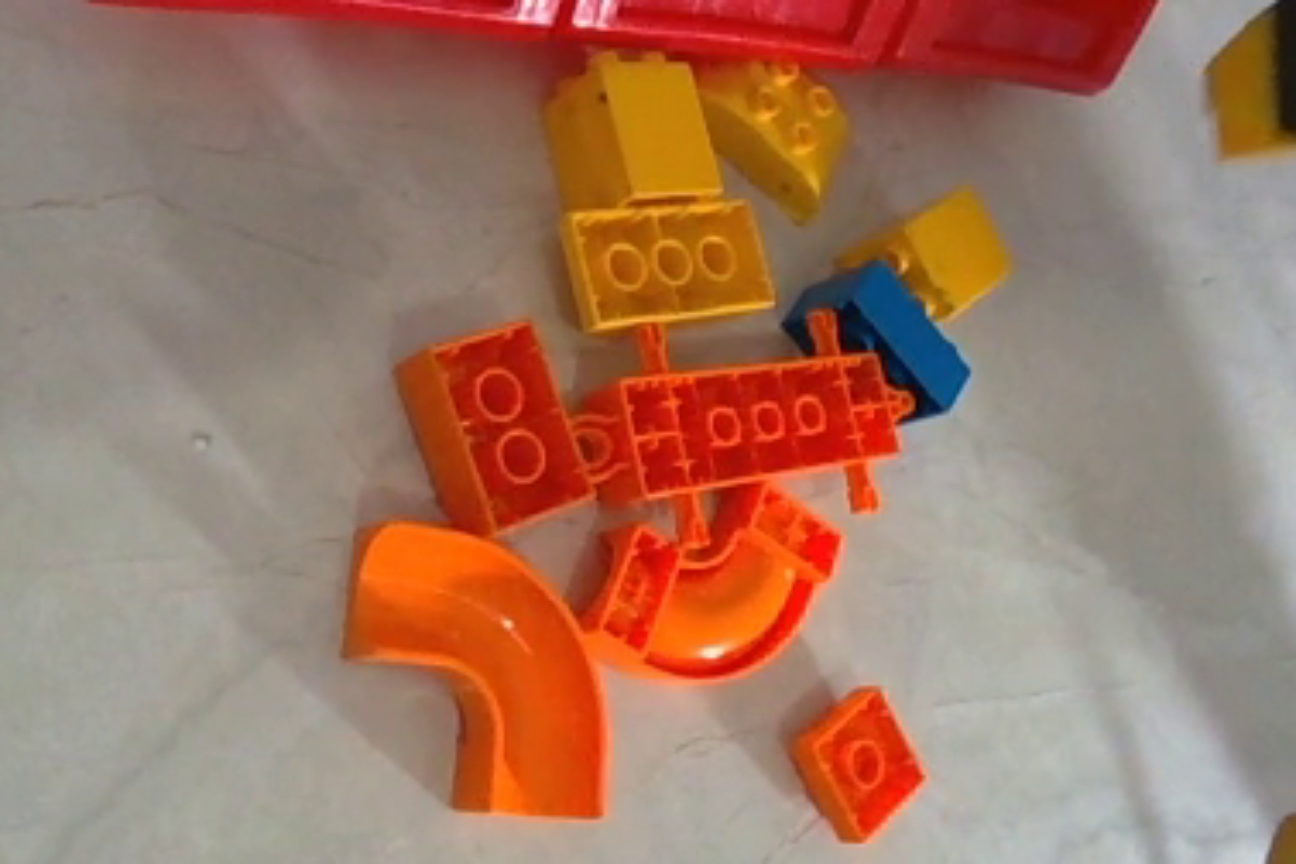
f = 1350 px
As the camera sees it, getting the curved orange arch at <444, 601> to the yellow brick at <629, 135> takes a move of 0.046 m right, 0.118 m up and 0.041 m forward.
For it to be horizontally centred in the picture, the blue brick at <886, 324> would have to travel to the left.
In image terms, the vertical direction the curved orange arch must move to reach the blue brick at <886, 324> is up.
